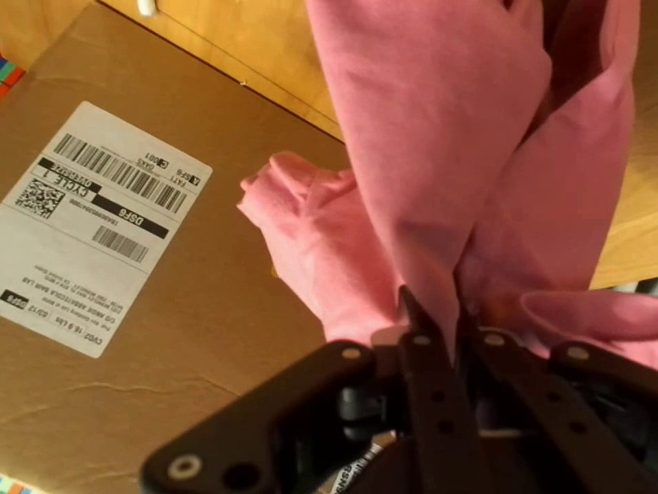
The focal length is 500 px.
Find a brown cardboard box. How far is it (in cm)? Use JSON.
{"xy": [53, 414], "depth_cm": 29.4}
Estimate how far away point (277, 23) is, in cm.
33.8
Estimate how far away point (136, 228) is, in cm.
34.1
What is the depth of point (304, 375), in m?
0.110
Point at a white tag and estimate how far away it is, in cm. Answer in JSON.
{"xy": [53, 265], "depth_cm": 31.8}
